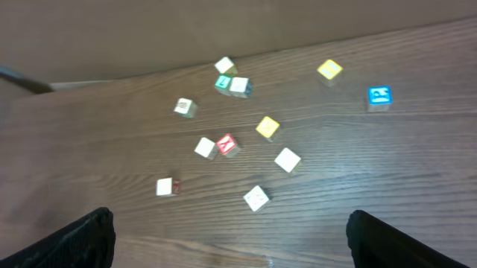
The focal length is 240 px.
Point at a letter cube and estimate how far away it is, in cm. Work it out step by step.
Pixel: (229, 148)
Endpoints: (221, 138), (234, 155)
Span in pixels = √((234 − 221)² + (155 − 138)²) = 21 px
Real span ≈ 3.8 cm
Distance from the camera = focal length × real span ÷ span in pixels = 240 × 3.8 ÷ 21 = 43.4 cm
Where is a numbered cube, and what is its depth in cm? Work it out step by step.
Pixel: (380, 95)
Endpoints: (379, 86), (380, 111)
Span in pixels = √((380 − 379)² + (111 − 86)²) = 25 px
Real span ≈ 4.0 cm
Distance from the camera = focal length × real span ÷ span in pixels = 240 × 4.0 ÷ 25 = 38.4 cm
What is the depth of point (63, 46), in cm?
54.6
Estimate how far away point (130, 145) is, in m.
0.55
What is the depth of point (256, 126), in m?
0.46
